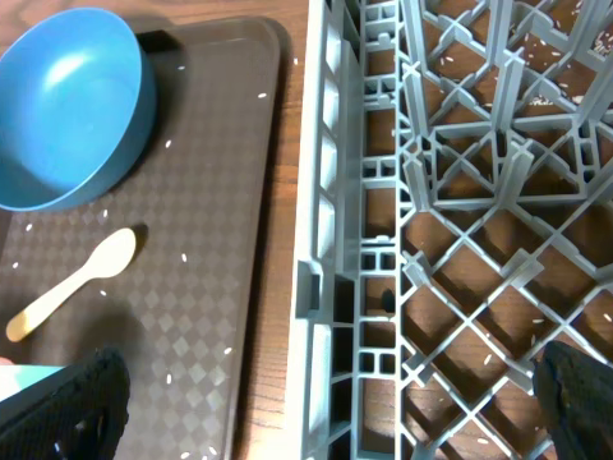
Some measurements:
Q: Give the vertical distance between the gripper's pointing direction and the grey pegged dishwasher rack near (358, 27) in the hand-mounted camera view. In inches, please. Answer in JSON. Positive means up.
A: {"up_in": 3.2}
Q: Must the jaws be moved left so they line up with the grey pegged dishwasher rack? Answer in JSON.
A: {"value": false}
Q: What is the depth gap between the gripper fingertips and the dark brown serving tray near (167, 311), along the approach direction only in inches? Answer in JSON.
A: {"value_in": 8.2}
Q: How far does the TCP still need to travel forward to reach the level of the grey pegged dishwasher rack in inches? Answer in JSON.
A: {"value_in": 11.8}
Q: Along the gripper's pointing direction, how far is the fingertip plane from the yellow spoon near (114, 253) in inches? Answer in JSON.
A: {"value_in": 9.7}
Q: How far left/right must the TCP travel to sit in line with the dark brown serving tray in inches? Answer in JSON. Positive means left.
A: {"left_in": 5.1}
